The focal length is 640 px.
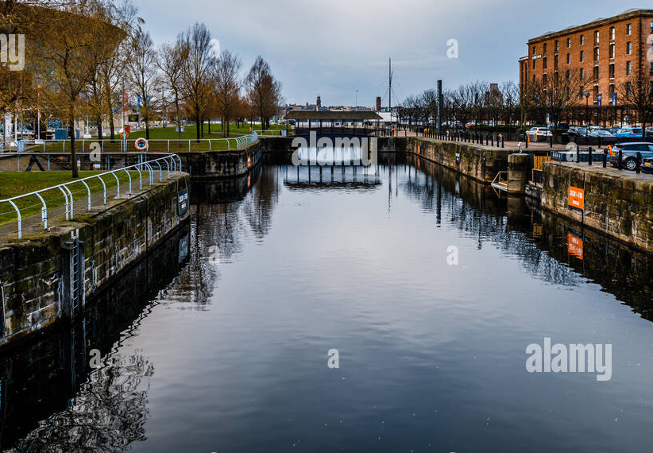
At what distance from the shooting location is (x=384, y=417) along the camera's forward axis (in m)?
10.9

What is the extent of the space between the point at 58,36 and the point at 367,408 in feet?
74.2

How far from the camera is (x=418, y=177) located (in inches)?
2322

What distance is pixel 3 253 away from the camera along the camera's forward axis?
12882 millimetres

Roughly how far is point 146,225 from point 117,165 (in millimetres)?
23160

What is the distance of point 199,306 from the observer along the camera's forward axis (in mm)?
18124

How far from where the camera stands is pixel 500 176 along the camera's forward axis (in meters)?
47.9

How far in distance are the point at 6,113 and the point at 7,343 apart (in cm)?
1250

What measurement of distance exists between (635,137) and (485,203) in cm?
2726

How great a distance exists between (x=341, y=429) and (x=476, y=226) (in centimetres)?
2244

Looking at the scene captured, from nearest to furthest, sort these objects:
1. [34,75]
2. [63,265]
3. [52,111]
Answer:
[63,265] → [34,75] → [52,111]

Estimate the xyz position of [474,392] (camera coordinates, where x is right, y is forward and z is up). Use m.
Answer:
(2.70, 11.90, -3.02)

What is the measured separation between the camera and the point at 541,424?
10.6 meters

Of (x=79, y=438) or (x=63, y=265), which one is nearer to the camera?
(x=79, y=438)

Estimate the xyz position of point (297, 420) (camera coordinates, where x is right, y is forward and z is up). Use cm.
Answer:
(-48, 1084, -318)

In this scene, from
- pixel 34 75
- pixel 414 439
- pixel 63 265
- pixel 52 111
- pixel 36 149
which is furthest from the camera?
pixel 36 149

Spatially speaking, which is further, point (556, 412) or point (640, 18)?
point (640, 18)

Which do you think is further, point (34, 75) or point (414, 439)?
point (34, 75)

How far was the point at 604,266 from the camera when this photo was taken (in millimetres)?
22654

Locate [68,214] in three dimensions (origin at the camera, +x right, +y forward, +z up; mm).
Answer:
(-7031, 17646, 330)

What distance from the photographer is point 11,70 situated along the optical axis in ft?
72.0

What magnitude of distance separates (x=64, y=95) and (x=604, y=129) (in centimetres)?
5613

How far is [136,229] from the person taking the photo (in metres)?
22.9
